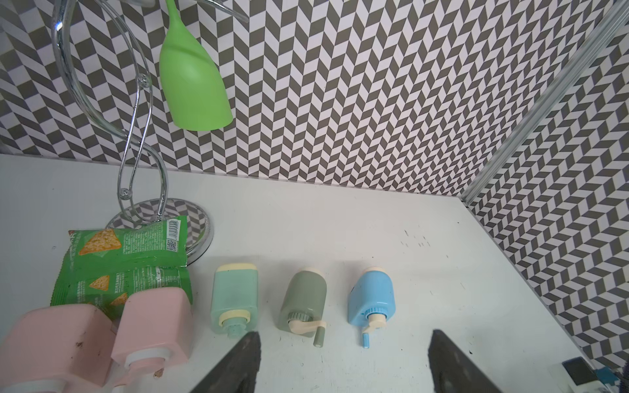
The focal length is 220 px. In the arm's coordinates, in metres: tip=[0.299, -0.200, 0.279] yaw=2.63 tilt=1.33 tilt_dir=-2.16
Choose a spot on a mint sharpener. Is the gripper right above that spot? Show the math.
Mint sharpener: pixel (233, 299)
Going straight down, the gripper lands: below the image
Offset right in the image ≈ -0.074 m
Offset up in the image ≈ 0.099 m
Image right, in the arm's axes = (cos(yaw), sin(yaw)) = (cos(2.63), sin(2.63)) = (-0.872, 0.490)
Image up, in the arm's axes = (-sin(yaw), cos(yaw)) = (-0.490, -0.872)
Move = offset right × image right + offset up × image up = -0.074 × (-0.872, 0.490) + 0.099 × (-0.490, -0.872) = (0.016, -0.123) m
Target = tip + move = (0.299, -0.200) + (0.016, -0.123) = (0.315, -0.323) m
Length of the move = √(0.016² + (-0.123)²) = 0.124 m
Lined up (within 0.02 m)? 0.124 ≥ 0.02, so no
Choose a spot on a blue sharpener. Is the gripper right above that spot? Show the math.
Blue sharpener: pixel (373, 296)
Going straight down, the gripper lands: below the image
Offset right in the image ≈ 0.118 m
Offset up in the image ≈ 0.134 m
Image right, in the arm's axes = (cos(yaw), sin(yaw)) = (cos(2.63), sin(2.63)) = (-0.872, 0.490)
Image up, in the arm's axes = (-sin(yaw), cos(yaw)) = (-0.490, -0.872)
Move = offset right × image right + offset up × image up = 0.118 × (-0.872, 0.490) + 0.134 × (-0.490, -0.872) = (-0.169, -0.059) m
Target = tip + move = (0.299, -0.200) + (-0.169, -0.059) = (0.130, -0.259) m
Length of the move = √((-0.169)² + (-0.059)²) = 0.179 m
Lined up (within 0.02 m)? 0.179 ≥ 0.02, so no
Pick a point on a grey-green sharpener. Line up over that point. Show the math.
Grey-green sharpener: pixel (303, 299)
Going straight down, the gripper lands: below the image
Offset right in the image ≈ 0.013 m
Offset up in the image ≈ 0.110 m
Image right, in the arm's axes = (cos(yaw), sin(yaw)) = (cos(2.63), sin(2.63)) = (-0.872, 0.490)
Image up, in the arm's axes = (-sin(yaw), cos(yaw)) = (-0.490, -0.872)
Move = offset right × image right + offset up × image up = 0.013 × (-0.872, 0.490) + 0.110 × (-0.490, -0.872) = (-0.065, -0.090) m
Target = tip + move = (0.299, -0.200) + (-0.065, -0.090) = (0.234, -0.290) m
Length of the move = √((-0.065)² + (-0.090)²) = 0.111 m
Lined up before moving (within 0.02 m)? 0.111 ≥ 0.02, so no
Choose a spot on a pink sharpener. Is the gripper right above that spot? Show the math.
Pink sharpener: pixel (152, 323)
Going straight down, the gripper lands: below the image
Offset right in the image ≈ -0.145 m
Offset up in the image ≈ 0.063 m
Image right, in the arm's axes = (cos(yaw), sin(yaw)) = (cos(2.63), sin(2.63)) = (-0.872, 0.490)
Image up, in the arm's axes = (-sin(yaw), cos(yaw)) = (-0.490, -0.872)
Move = offset right × image right + offset up × image up = -0.145 × (-0.872, 0.490) + 0.063 × (-0.490, -0.872) = (0.096, -0.126) m
Target = tip + move = (0.299, -0.200) + (0.096, -0.126) = (0.395, -0.326) m
Length of the move = √(0.096² + (-0.126)²) = 0.158 m
Lined up (within 0.02 m)? 0.158 ≥ 0.02, so no
